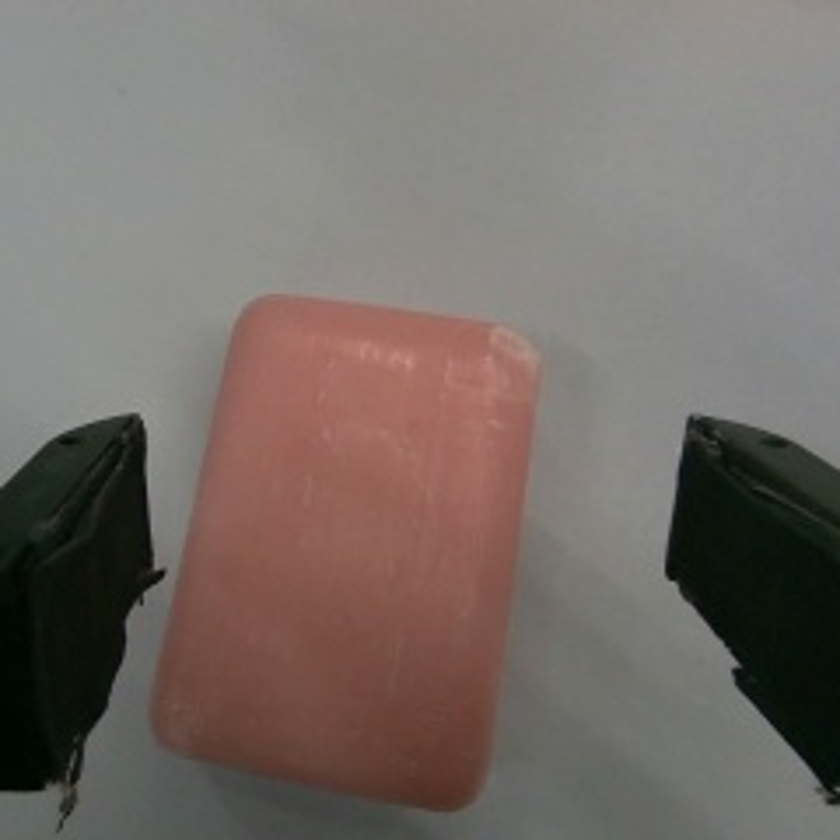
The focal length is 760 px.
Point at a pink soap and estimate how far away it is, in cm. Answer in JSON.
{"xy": [327, 673], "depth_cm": 11.0}
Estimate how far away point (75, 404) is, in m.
0.154
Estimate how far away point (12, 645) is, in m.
0.066
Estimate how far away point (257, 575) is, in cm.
11.4
